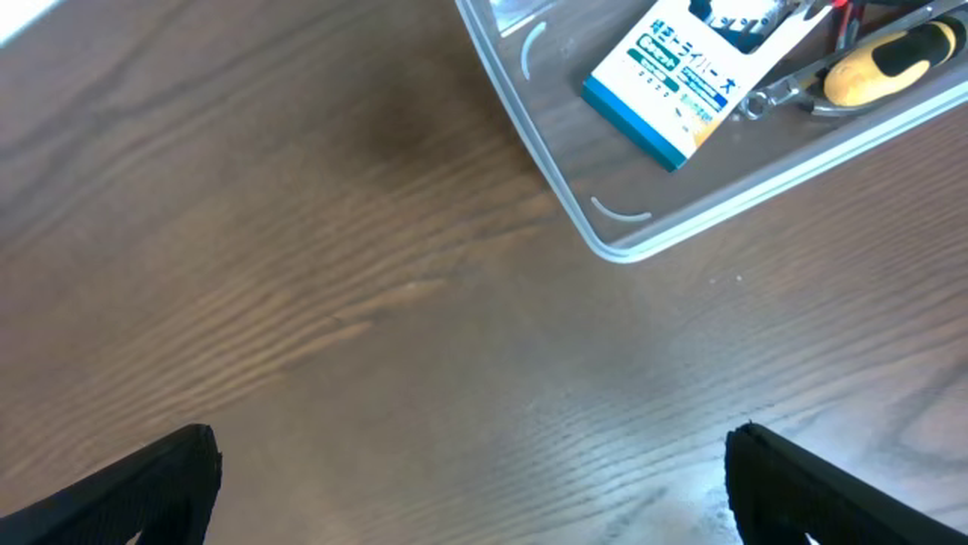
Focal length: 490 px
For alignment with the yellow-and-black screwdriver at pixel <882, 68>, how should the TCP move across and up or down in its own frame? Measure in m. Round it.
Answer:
0.21m to the right / 0.06m up
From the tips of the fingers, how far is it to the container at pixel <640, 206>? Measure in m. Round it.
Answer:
roughly 0.25m
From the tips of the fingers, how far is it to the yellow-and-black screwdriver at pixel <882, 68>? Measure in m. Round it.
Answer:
roughly 0.30m
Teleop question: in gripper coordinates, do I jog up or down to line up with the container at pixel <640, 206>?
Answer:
down
